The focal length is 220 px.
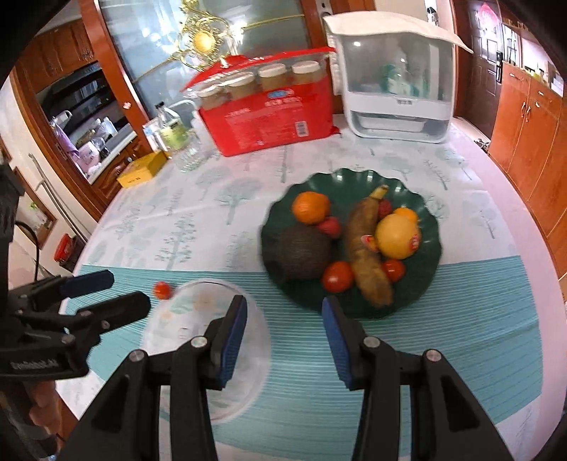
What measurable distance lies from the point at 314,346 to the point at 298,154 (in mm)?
378

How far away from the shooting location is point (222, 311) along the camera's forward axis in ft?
0.867

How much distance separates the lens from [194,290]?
0.956 feet

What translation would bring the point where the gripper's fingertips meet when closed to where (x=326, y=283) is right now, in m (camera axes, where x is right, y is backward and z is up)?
(0.044, -0.101, -0.007)

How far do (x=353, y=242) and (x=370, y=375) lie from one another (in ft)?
0.606

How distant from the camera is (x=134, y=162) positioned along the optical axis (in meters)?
0.608

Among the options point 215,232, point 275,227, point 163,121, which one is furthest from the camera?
point 163,121

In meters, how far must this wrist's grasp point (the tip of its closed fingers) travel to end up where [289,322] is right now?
0.121

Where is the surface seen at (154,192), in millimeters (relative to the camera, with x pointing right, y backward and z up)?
(-356, -506, 141)

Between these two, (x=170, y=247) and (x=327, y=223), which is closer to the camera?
(x=327, y=223)

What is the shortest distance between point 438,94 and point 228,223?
0.503 metres

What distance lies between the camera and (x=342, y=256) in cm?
26.0

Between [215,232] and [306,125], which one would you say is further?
[306,125]

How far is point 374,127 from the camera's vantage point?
0.412 m

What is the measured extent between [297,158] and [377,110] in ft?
0.662

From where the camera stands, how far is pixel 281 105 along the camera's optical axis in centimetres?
38.1

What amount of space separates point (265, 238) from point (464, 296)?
0.909 ft

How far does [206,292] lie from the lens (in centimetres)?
28.6

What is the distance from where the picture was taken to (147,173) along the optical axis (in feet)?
1.820

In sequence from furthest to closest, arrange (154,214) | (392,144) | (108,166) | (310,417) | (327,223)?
(108,166) → (154,214) → (392,144) → (327,223) → (310,417)

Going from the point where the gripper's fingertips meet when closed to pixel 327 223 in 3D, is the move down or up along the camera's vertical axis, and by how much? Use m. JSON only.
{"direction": "up", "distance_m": 0.061}

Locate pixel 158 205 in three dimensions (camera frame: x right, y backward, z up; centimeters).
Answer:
(-30.7, -45.7, 9.3)

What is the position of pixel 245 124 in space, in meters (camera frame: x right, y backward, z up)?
(-0.085, -0.419, 0.262)

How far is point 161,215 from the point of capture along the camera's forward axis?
1.400 feet

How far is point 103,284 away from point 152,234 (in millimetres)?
274

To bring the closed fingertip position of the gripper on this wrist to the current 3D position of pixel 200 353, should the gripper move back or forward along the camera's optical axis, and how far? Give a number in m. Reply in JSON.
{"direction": "back", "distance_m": 0.057}

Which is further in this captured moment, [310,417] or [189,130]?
[189,130]
